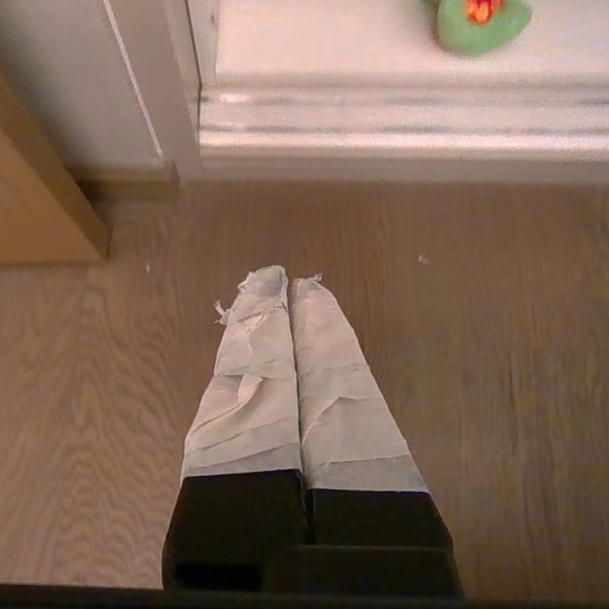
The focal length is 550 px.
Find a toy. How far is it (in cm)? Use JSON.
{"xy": [487, 28], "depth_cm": 61.9}
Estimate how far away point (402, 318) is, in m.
0.660
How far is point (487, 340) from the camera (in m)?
0.647
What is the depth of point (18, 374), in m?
0.665
